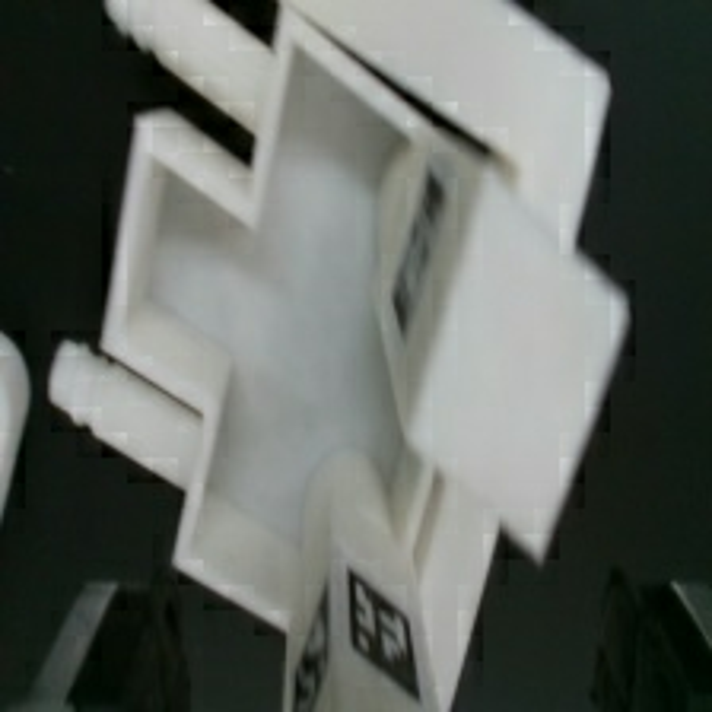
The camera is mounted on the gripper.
<question>At what distance from the camera does the X-braced panel located at x=303, y=319 appear, in cm? No need to be exact. Format: JSON</question>
<answer>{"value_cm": 18}</answer>
<question>At what distance from the camera does pixel x=163, y=93 appear, in cm? No need to be exact. Format: JSON</question>
<answer>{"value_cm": 16}</answer>
<question>At what distance from the camera does pixel x=449, y=49 appear, in cm? No need to be exact. Format: JSON</question>
<answer>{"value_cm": 14}</answer>
<question>At what distance from the camera does pixel x=564, y=398 appear, in cm? No need to be exact. Format: JSON</question>
<answer>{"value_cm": 9}</answer>
<question>At what distance from the camera does pixel x=637, y=564 appear, in cm? No need to be exact. Format: JSON</question>
<answer>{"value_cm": 21}</answer>
